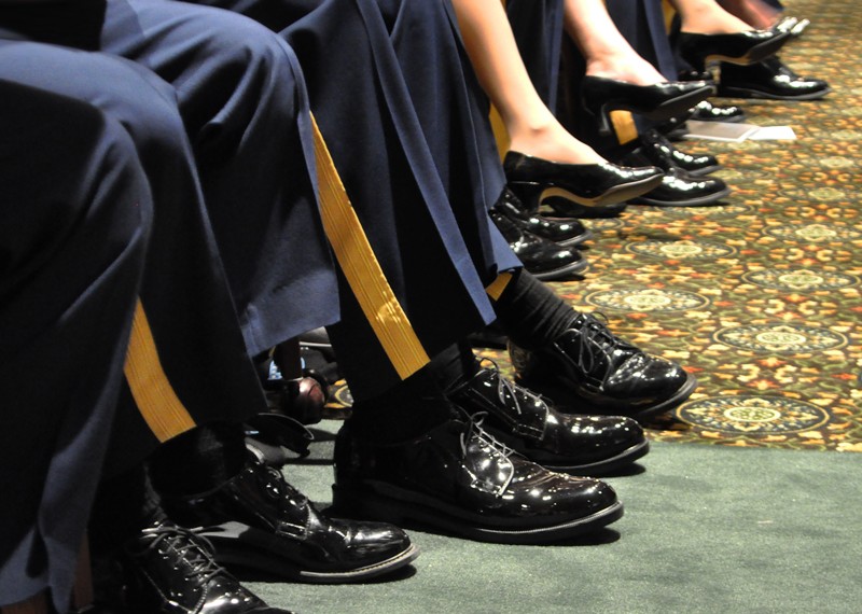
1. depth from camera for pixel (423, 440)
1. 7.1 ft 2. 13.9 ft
1
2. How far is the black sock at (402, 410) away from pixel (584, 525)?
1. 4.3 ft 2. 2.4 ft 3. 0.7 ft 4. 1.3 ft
3
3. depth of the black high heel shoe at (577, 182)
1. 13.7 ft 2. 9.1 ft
2
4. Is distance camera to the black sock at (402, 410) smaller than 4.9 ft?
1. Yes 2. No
2
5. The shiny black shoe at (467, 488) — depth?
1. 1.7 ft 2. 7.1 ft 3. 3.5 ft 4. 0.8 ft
2
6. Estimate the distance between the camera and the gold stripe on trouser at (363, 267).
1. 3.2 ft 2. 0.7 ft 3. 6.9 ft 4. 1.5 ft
3
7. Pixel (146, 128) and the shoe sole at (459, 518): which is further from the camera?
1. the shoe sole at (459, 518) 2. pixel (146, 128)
1
